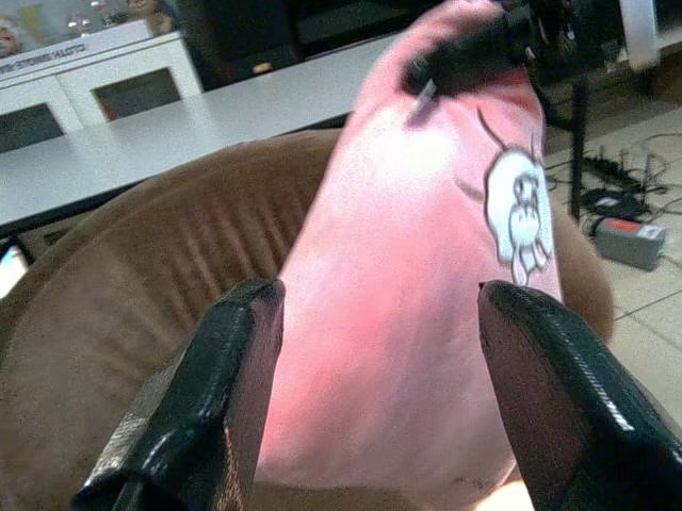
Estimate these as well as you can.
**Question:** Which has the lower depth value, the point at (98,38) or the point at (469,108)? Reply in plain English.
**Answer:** Going with the point at (469,108).

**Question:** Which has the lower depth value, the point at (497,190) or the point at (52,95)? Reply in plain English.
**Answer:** Going with the point at (497,190).

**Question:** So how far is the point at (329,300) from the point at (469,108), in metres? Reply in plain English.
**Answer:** About 0.131 meters.

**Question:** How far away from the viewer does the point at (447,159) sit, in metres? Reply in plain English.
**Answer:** I'd estimate 0.229 meters.

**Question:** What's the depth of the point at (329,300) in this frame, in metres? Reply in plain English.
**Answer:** Somewhere near 0.212 meters.

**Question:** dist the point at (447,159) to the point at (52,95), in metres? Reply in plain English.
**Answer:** About 1.399 meters, straight-line.

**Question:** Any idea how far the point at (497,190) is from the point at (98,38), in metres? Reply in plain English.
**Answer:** approx 1.366 meters

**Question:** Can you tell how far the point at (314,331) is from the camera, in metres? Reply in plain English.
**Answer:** The point at (314,331) sits about 0.206 meters away.

